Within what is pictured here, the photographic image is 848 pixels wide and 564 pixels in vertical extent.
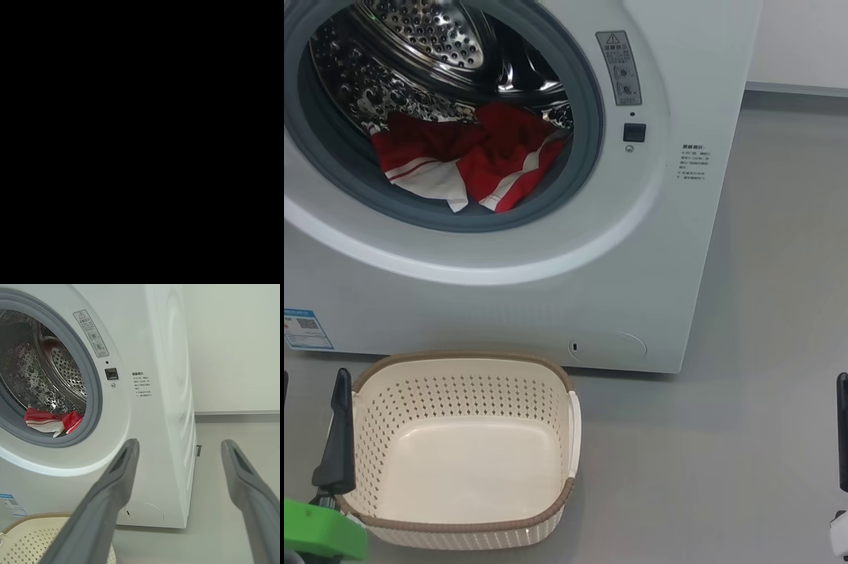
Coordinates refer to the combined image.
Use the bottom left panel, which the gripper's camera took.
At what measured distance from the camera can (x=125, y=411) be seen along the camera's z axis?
0.404 metres

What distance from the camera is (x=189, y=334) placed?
80.6cm

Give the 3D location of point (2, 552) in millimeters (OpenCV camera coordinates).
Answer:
(-304, 286, 498)

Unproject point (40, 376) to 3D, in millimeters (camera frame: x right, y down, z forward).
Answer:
(-282, -137, 648)

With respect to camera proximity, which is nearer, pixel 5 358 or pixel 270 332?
pixel 5 358

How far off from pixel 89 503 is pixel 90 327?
0.333 m

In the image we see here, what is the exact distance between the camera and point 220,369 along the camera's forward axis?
838mm

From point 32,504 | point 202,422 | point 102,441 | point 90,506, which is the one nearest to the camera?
point 90,506

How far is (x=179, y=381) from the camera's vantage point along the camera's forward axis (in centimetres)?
48.7

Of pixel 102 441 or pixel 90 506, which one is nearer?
pixel 90 506

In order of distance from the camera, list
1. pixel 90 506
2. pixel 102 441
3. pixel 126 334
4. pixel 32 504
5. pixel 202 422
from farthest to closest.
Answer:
pixel 202 422, pixel 32 504, pixel 102 441, pixel 126 334, pixel 90 506

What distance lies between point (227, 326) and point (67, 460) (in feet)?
2.308

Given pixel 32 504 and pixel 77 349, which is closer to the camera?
pixel 77 349

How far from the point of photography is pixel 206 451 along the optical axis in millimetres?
823

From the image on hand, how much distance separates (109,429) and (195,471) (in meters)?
0.421

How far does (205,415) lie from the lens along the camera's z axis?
1.071 metres

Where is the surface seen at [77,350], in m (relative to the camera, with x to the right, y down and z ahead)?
(-0.103, -0.123, 0.369)

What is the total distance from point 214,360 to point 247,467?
83.5 cm

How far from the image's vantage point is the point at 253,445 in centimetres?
79.0

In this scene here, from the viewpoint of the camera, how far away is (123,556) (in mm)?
527

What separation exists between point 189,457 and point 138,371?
358 mm

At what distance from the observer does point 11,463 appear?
55.6cm

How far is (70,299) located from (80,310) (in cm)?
2.0
